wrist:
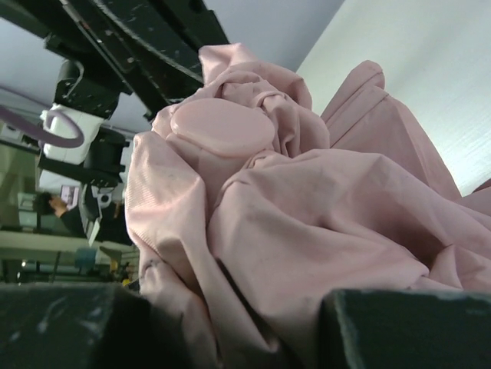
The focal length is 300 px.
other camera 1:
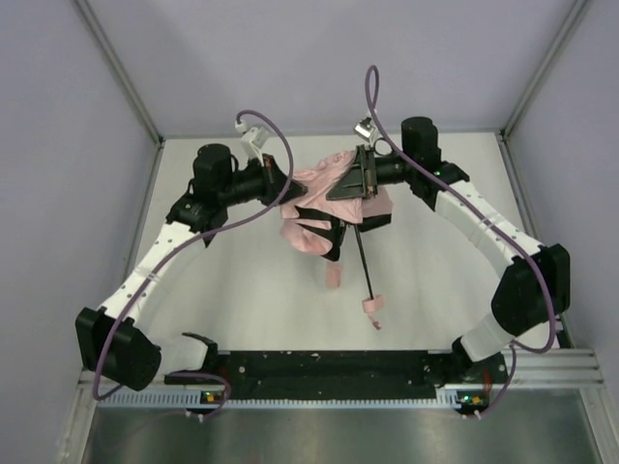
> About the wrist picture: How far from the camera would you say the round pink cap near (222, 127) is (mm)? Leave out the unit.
84
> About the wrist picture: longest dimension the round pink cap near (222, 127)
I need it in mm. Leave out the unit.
29
